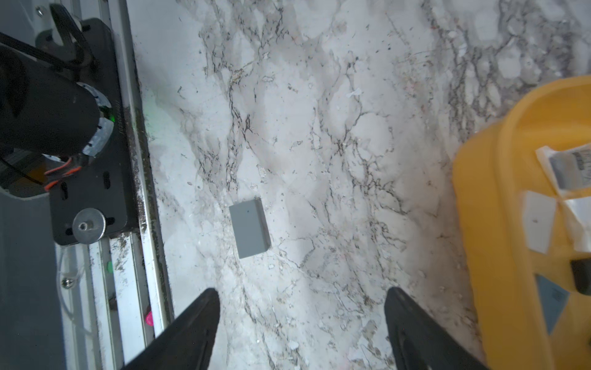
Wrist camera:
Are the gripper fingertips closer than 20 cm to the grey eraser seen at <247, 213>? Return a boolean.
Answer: True
